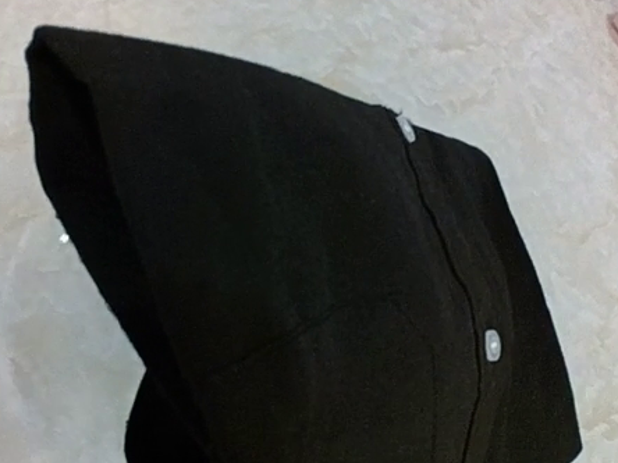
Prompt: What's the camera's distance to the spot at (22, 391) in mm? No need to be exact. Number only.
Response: 206

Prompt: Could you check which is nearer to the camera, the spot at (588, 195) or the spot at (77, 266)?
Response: spot at (77, 266)

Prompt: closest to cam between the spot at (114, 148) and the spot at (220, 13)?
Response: spot at (114, 148)

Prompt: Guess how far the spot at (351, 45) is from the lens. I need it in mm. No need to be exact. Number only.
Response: 315

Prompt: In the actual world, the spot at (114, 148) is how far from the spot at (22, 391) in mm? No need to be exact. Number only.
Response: 200

